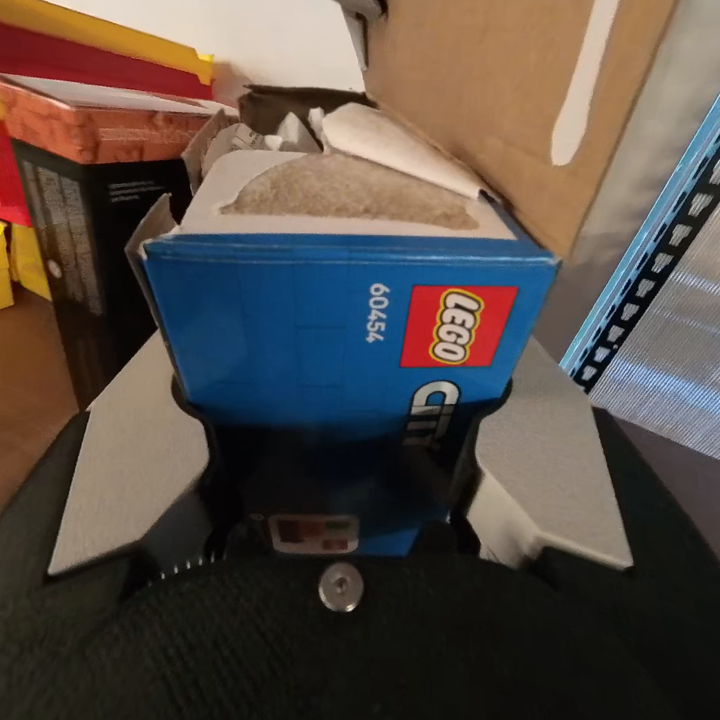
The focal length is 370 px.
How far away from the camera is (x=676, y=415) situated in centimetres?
46.2

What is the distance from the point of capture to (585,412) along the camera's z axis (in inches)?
3.35

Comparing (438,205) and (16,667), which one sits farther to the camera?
(438,205)

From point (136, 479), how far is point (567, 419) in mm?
88

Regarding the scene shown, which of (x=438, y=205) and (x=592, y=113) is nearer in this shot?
(x=592, y=113)

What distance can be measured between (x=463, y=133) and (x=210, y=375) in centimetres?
9.5

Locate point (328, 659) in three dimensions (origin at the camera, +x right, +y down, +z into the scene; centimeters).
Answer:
(-0.4, 3.5, 4.7)

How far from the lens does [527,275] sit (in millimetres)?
67

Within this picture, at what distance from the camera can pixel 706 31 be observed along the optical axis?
302mm

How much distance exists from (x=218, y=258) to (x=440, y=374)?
50 millimetres

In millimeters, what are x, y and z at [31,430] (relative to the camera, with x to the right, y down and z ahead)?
(-280, 58, 312)

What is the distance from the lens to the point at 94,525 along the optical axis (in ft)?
0.205

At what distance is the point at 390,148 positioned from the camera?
0.290 ft

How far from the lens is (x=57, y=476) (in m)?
0.069

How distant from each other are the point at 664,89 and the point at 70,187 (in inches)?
18.94

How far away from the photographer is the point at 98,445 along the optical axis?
0.075 metres

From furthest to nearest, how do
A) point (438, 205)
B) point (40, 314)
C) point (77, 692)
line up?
1. point (40, 314)
2. point (438, 205)
3. point (77, 692)
